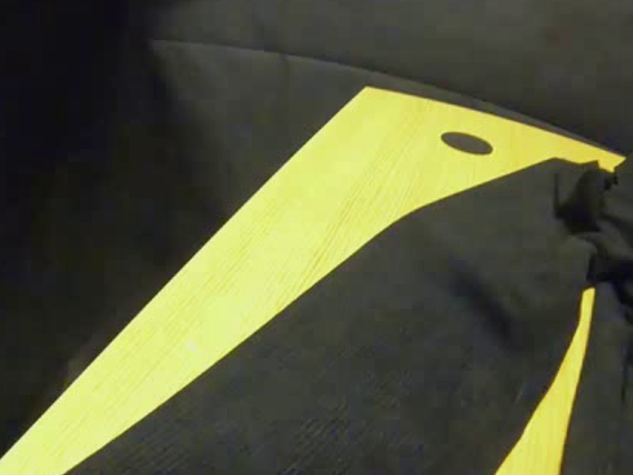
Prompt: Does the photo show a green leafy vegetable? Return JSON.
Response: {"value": false}

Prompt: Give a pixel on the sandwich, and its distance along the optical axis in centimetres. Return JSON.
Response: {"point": null, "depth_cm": null}

